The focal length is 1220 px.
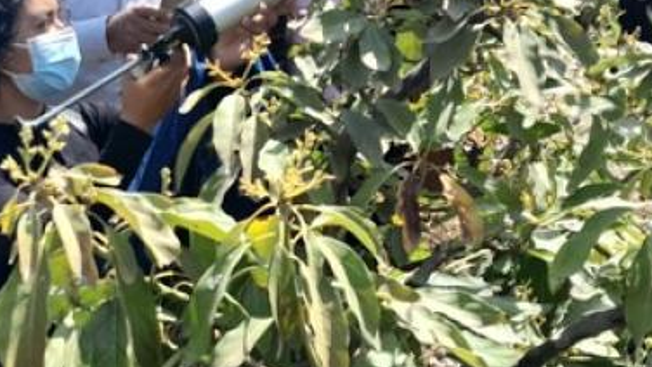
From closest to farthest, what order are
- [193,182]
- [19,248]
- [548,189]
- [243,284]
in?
[19,248]
[243,284]
[548,189]
[193,182]

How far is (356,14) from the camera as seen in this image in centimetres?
181

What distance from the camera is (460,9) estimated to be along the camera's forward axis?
1732 millimetres

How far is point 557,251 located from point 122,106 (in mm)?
1005

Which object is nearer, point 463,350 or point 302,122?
point 463,350

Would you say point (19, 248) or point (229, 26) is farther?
point (229, 26)

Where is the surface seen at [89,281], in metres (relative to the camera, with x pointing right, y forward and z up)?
(-0.27, 1.40, -0.11)

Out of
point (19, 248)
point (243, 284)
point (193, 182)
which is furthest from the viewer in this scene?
point (193, 182)

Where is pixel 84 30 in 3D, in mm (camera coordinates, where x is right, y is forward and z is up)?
(-574, 2847, 365)

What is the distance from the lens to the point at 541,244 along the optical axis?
5.82ft

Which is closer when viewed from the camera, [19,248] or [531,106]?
[19,248]

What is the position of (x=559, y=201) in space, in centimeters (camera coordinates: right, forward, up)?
(33, 177, -2)

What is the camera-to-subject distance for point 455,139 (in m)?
1.78

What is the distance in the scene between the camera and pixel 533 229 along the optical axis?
72.0 inches

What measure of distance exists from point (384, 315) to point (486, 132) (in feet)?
1.93

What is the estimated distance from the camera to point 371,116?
71.8 inches

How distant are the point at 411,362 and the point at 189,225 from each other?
0.33 meters

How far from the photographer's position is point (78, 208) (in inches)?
54.7

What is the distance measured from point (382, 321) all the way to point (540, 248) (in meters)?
0.33

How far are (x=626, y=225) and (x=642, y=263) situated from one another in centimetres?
23

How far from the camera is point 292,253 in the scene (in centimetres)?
142

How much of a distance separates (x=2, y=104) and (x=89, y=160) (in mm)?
207

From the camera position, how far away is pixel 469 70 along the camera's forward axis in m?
2.00
